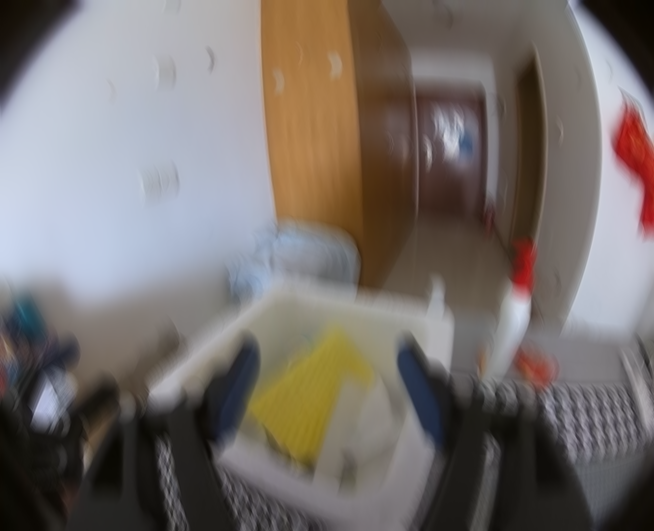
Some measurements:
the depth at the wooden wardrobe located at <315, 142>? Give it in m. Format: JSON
{"result_m": 1.23}
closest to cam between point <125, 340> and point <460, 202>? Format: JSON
{"result": "point <125, 340>"}
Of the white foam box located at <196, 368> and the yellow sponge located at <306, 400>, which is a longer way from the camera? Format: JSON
{"result": "yellow sponge"}
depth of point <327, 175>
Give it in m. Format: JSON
{"result_m": 1.30}
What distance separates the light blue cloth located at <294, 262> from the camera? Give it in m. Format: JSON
{"result_m": 1.22}
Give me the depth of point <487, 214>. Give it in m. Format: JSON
{"result_m": 2.84}
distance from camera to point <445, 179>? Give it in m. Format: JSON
{"result_m": 3.08}
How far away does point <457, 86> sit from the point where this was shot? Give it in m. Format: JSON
{"result_m": 2.33}
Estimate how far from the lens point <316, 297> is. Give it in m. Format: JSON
{"result_m": 0.23}
